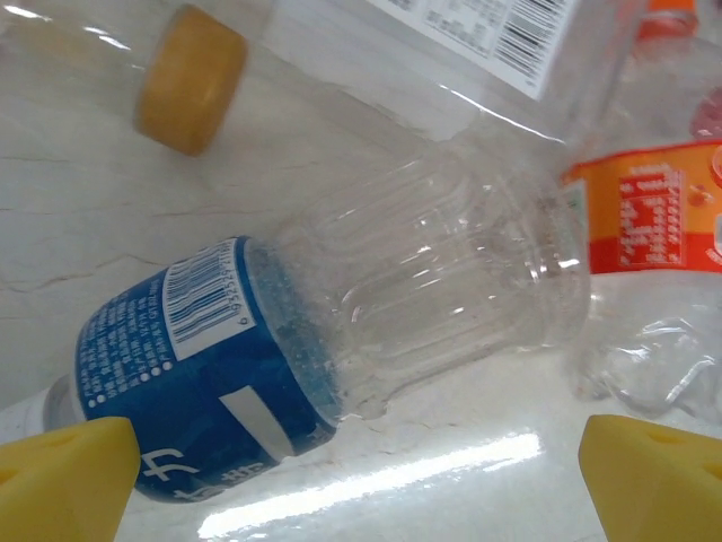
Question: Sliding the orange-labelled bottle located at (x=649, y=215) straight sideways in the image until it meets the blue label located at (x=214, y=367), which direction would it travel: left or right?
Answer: Left.

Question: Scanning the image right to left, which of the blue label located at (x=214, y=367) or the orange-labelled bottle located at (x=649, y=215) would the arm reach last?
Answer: The blue label.

